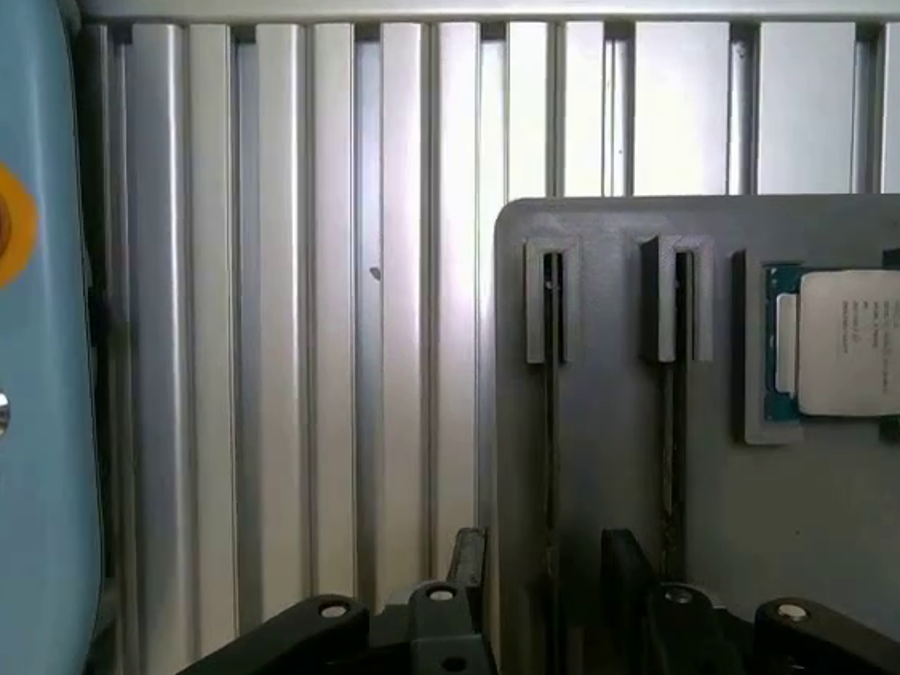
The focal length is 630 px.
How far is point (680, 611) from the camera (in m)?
0.100
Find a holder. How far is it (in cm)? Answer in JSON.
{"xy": [849, 539], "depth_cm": 19.7}
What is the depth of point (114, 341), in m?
0.207
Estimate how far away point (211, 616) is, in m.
0.210
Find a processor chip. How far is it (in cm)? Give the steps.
Pixel: (859, 341)
Endpoints: (864, 269), (864, 416)
Size in the image = 416 - 269 = 147 px
Physical size: about 4.3 cm
Distance from the camera = focal length * physical size / size in the image = 630 * 4.3 / 147 = 18.4 cm
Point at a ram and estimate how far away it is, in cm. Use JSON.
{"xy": [549, 427], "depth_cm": 19.6}
